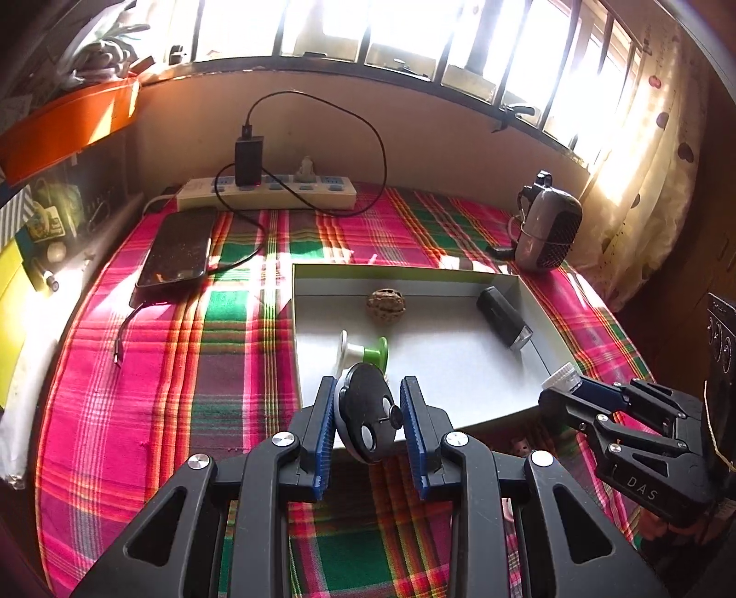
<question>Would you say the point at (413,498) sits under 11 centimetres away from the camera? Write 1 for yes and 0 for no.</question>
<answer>0</answer>
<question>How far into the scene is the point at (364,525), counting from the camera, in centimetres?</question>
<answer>I'd estimate 13.1 centimetres.</answer>
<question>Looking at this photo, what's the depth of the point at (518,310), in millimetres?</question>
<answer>The camera is 287 millimetres from the point at (518,310).</answer>
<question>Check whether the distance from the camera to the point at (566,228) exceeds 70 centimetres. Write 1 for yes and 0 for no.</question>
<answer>0</answer>
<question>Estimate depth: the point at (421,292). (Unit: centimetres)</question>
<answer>Depth: 27.3 centimetres.</answer>
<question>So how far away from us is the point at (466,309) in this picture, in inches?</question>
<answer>Estimated at 11.0 inches.</answer>
